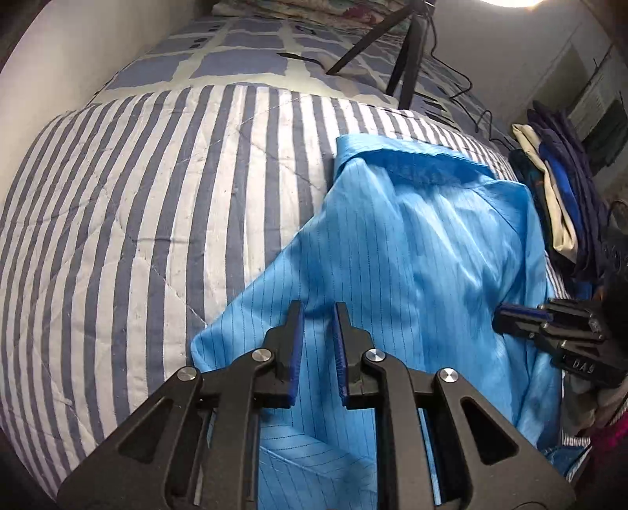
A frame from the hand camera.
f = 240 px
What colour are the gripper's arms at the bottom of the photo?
Black
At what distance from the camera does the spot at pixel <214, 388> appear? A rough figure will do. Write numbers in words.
Six centimetres
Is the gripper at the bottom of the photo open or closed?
The gripper is open, with a gap between its two jaws.
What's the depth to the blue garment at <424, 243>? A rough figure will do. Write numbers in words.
Thirteen centimetres
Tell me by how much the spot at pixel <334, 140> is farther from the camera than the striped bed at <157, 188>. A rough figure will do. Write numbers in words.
Five centimetres
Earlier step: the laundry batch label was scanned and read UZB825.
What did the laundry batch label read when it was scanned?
The laundry batch label read UZB825.
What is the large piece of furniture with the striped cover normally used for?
Sleeping or resting
